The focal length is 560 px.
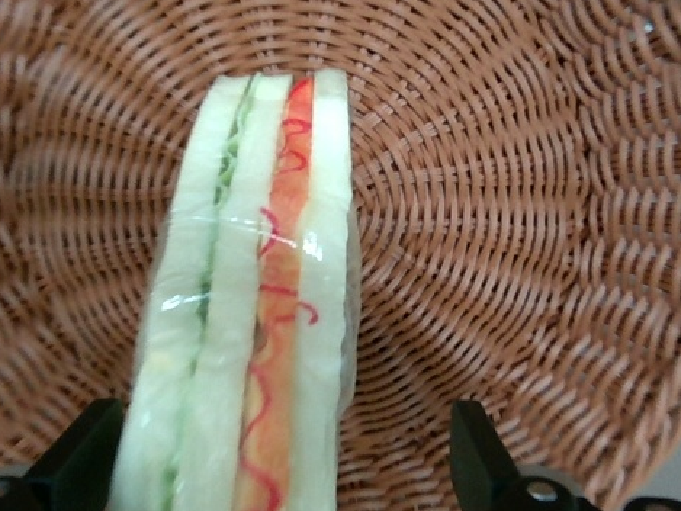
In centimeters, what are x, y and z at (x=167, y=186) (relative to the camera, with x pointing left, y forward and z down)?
(6.5, 20.9, -2.6)

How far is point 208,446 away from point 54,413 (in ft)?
0.392

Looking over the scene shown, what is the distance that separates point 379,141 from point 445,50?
40mm

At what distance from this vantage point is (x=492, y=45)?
7.92 inches

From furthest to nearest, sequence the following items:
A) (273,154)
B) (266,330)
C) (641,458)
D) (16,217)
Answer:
(16,217) → (641,458) → (273,154) → (266,330)

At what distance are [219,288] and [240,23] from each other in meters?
0.109

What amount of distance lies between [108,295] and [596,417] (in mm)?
186

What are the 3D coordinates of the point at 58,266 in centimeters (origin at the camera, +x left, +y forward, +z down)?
(10.9, 21.5, 0.4)

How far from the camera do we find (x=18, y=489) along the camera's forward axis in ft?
0.353

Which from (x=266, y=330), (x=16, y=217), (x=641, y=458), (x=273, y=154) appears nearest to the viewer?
(x=266, y=330)

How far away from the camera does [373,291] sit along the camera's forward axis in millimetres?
221

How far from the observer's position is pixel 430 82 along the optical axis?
7.97 inches

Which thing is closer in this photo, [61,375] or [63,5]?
[63,5]

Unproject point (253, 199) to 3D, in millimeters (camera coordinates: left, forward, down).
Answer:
(23, 150, -15)

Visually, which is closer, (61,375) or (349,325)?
(349,325)

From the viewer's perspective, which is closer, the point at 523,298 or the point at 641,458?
the point at 641,458

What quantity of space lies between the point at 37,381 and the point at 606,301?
21.6 cm

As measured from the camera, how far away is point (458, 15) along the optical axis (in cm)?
19.8

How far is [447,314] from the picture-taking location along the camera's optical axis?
22.3 centimetres

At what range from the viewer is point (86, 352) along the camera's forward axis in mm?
224

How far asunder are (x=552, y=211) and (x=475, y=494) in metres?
0.124

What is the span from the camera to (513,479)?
115 mm

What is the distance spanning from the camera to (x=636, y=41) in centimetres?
18.0
